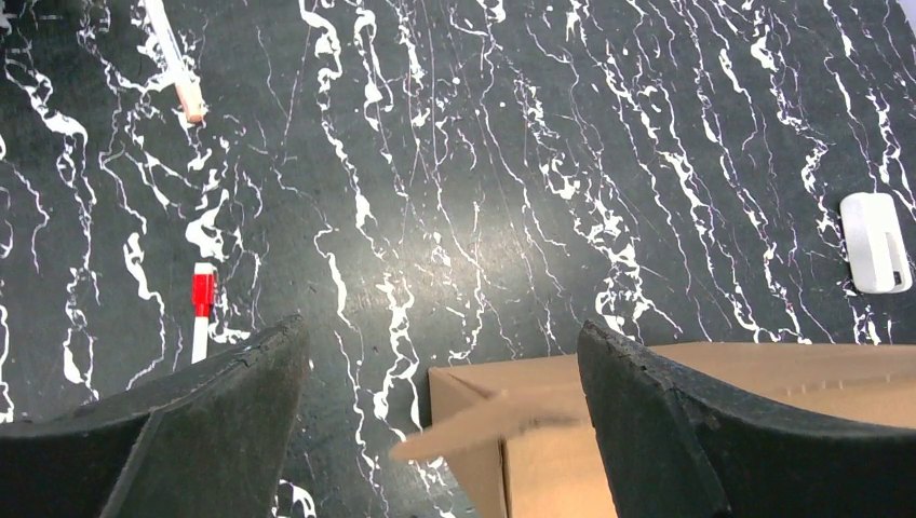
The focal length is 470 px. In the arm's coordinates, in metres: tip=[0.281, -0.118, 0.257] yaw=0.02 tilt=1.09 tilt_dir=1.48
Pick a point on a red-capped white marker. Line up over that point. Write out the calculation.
Red-capped white marker: pixel (204, 274)
Where the gripper would land: (383, 341)
Offset right in the image: about -0.138 m
Offset up in the image: about 0.049 m
Image right, in the arm's axes = (cos(yaw), sin(yaw)) = (cos(0.02), sin(0.02)) = (1.000, 0.020)
Image up, in the arm's axes = (-sin(yaw), cos(yaw)) = (-0.020, 1.000)
Move = offset right * image right + offset up * image up = -0.138 * (1.000, 0.020) + 0.049 * (-0.020, 1.000) = (-0.139, 0.046) m
Target = tip + move = (0.281, -0.118) + (-0.139, 0.046) = (0.142, -0.072) m
Length of the move = sqrt((-0.139)^2 + 0.046^2) = 0.146 m
Lined up already (within 0.02 m)? 0.146 >= 0.02, so no
